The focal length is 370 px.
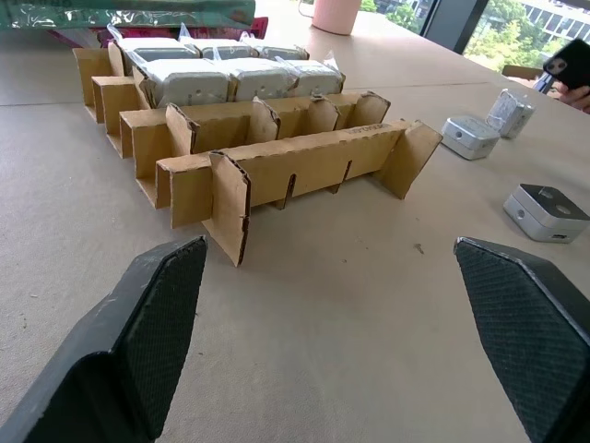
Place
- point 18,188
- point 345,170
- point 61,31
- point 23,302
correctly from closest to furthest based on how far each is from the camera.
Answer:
point 23,302 → point 18,188 → point 345,170 → point 61,31

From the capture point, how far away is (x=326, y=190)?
0.229 m

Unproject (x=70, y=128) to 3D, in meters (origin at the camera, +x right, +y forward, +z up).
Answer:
(-0.140, 0.225, 0.059)

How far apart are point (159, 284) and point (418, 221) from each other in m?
0.191

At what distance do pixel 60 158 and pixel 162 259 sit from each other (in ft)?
0.543

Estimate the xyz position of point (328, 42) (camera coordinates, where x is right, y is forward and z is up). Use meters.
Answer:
(0.047, 0.502, 0.251)

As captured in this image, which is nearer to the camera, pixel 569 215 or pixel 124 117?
pixel 124 117

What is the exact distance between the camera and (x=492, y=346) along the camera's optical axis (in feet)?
0.277

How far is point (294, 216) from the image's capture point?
0.657 feet

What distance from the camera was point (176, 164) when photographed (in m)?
0.155

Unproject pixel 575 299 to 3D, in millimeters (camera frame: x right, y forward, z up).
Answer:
(50, 64, -14)

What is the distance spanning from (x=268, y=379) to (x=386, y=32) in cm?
67.7

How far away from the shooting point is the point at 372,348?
0.489 feet

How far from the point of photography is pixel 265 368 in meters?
0.131

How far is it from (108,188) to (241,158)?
0.257 ft

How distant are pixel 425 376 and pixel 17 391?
142mm

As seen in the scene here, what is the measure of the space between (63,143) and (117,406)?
0.200m

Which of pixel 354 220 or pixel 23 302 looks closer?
pixel 23 302

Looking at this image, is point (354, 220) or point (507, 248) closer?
point (507, 248)

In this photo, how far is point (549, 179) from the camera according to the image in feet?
1.117

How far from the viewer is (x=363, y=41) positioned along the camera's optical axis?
55.5cm

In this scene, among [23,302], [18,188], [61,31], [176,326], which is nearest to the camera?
[176,326]

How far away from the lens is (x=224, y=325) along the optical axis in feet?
0.458
